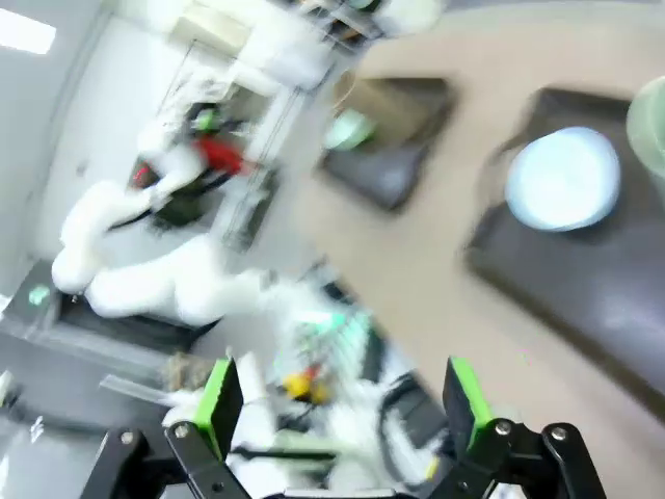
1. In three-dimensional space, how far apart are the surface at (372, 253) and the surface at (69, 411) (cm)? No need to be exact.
Measured point to point, the surface at (372, 253) and the surface at (69, 411) are 316 cm apart.
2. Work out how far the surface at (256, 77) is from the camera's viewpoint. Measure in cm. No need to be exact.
Looking through the camera, the surface at (256, 77) is about 394 cm away.
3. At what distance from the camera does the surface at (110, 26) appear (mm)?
The camera is separated from the surface at (110, 26) by 3028 mm.
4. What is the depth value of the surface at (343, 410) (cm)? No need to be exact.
From where the picture was taken, the surface at (343, 410) is about 83 cm away.
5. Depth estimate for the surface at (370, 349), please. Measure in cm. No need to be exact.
The camera sees the surface at (370, 349) at a depth of 80 cm.
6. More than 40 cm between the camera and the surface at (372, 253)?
Yes
